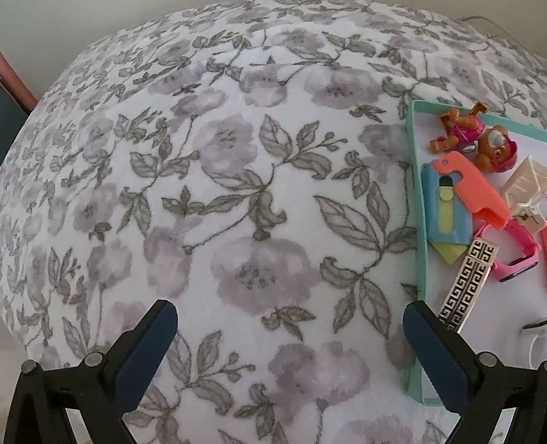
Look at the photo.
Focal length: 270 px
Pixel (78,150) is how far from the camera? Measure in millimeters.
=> approximately 301 millimeters
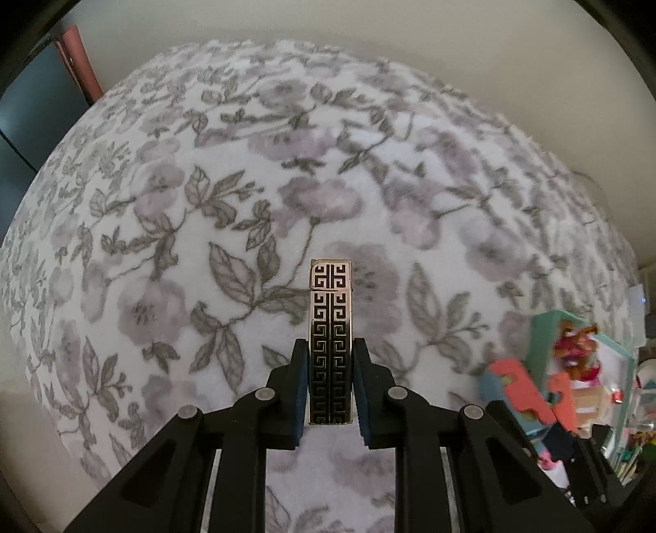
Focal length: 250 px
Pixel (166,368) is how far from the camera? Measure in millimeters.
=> approximately 151 millimeters
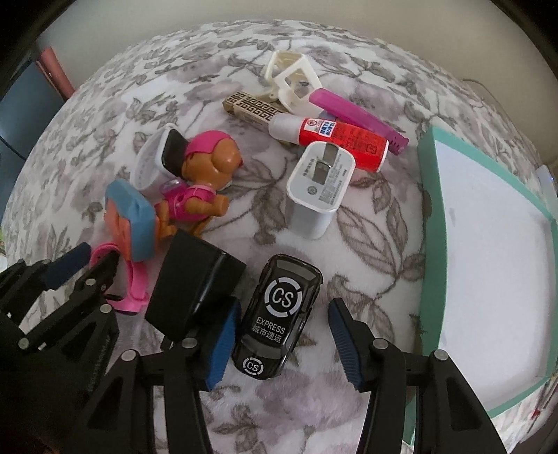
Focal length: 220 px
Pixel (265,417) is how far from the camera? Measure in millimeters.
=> approximately 103 millimeters
